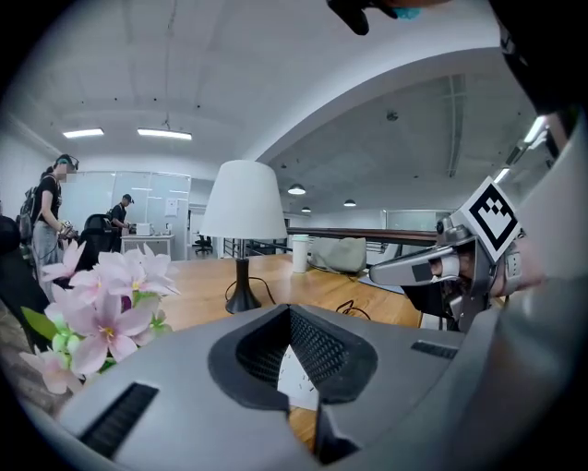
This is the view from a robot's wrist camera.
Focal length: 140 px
Depth of the spot at x=279, y=280 from the viewer (feet)?

1.9

Estimate how far from the lens the spot at x=198, y=215 is. [feet]

14.3

Let me know the depth of the spot at x=277, y=314. [feet]

0.3

I'm trying to figure out if the spot at x=171, y=164 or the spot at x=405, y=214 is closer to the camera. Which?

spot at x=171, y=164

Between the spot at x=212, y=137 and the spot at x=209, y=318, which is nearer the lens?

spot at x=209, y=318

What distance separates the spot at x=212, y=137 from the spot at x=209, y=318 (feet)?

14.8

Could you work out the distance between the spot at x=171, y=164 and the spot at x=277, y=314 (feet)?

15.3

